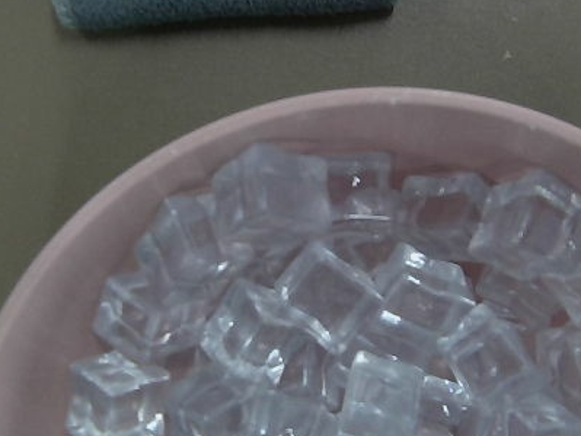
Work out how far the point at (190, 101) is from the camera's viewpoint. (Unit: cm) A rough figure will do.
25 cm or so.

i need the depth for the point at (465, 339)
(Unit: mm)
Roughly 198 mm from the viewpoint.

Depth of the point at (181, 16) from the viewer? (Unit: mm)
Depth: 242 mm.

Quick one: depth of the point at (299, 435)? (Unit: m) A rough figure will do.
Approximately 0.20 m.

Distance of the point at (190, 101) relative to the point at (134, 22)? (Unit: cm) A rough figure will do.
About 3 cm.

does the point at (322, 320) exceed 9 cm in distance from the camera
Yes

